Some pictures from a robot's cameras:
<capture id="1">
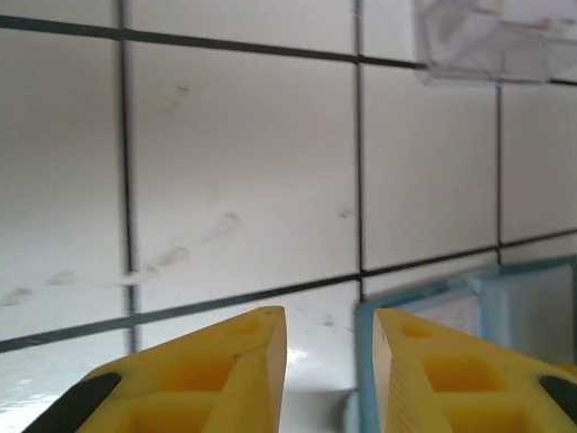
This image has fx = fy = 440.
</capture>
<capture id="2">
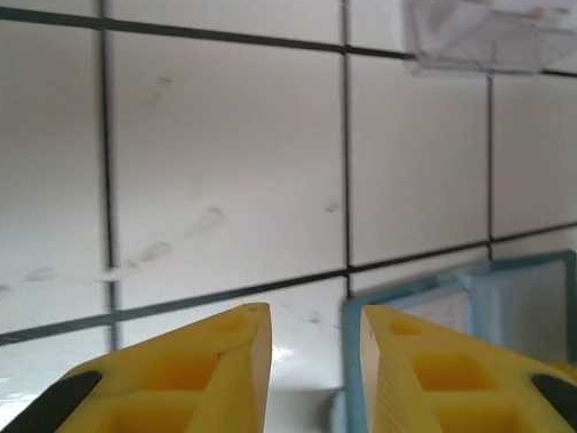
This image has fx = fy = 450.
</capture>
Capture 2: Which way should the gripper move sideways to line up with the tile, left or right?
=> left
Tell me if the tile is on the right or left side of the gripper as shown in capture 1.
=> left
